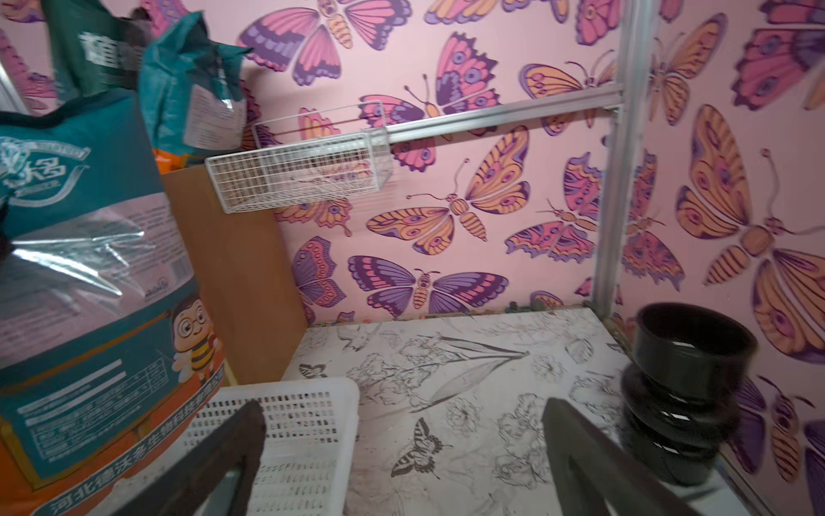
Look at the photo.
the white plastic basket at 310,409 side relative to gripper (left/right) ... Left.
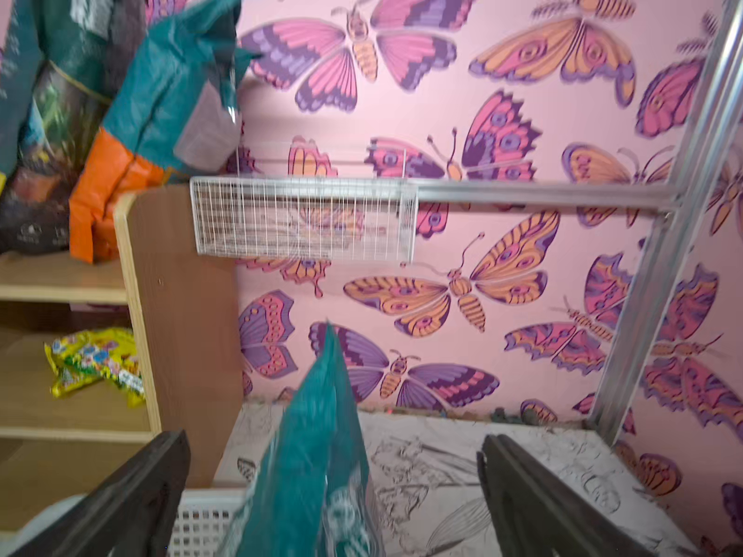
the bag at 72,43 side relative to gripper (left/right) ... Left.
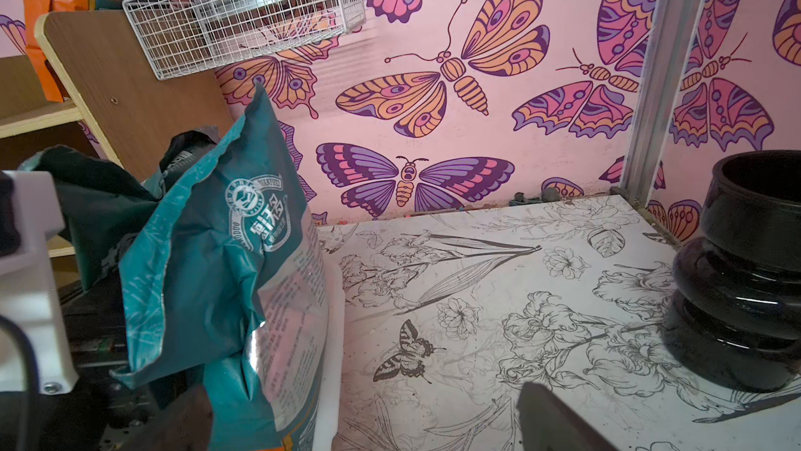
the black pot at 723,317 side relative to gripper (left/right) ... Right.
